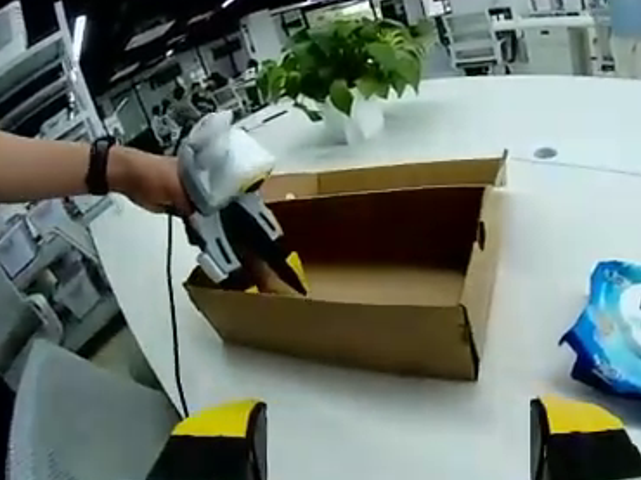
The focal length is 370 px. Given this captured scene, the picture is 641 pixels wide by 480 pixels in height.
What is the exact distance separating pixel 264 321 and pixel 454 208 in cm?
21.3

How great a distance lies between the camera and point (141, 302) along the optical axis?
0.587 meters

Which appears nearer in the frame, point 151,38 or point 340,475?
point 340,475

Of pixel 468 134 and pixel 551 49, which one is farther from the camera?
pixel 551 49

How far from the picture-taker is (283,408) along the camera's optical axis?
306 mm

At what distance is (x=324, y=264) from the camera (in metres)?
0.460

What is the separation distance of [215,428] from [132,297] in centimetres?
62.4

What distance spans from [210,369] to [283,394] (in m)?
0.111

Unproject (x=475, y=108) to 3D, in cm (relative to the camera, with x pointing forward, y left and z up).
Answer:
(76.7, -35.4, 31.6)

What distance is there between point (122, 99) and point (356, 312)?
22.392 ft

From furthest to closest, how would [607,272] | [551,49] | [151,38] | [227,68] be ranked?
[227,68]
[151,38]
[551,49]
[607,272]

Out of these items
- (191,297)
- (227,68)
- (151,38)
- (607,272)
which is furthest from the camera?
(227,68)

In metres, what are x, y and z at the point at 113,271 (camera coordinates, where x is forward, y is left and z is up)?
(0.786, 0.510, -0.071)

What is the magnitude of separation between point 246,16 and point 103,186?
22.094 feet

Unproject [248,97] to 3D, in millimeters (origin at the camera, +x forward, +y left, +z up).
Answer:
(5496, 1224, 2244)

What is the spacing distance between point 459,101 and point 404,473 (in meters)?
0.883

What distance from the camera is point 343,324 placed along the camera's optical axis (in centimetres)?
27.6

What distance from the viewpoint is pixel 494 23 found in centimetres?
271.3

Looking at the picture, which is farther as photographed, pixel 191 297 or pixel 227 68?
pixel 227 68

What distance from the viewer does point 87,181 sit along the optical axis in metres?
0.327

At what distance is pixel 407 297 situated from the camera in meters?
0.355

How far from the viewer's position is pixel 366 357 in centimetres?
29.4

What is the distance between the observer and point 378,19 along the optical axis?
2.317 ft
